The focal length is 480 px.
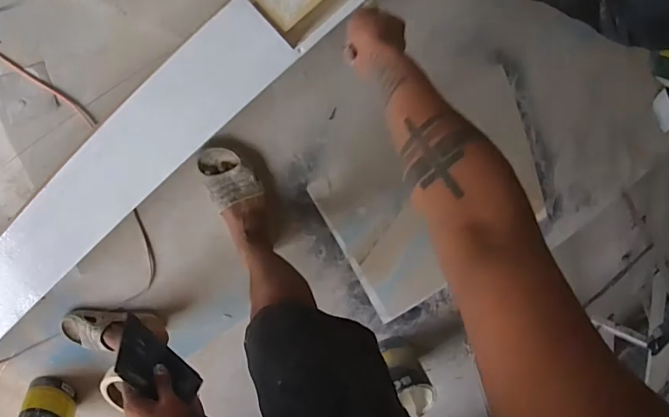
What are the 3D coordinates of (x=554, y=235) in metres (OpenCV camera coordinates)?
(0.709, 0.088, 1.409)

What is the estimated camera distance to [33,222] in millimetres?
759

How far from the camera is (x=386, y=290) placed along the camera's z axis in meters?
1.298

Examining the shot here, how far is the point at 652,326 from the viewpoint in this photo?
1.451m

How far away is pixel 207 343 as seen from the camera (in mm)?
1194

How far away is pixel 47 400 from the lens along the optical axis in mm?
1033

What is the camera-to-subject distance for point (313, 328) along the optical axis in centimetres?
65.2

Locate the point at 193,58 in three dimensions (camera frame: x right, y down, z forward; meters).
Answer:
(-0.223, -0.246, 0.727)

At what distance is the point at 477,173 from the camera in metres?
0.387

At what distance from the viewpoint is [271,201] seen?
43.07 inches

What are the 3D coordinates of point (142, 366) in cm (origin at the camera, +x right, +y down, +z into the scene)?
(-23.9, 20.7, 55.4)

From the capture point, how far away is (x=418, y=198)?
1.388 feet
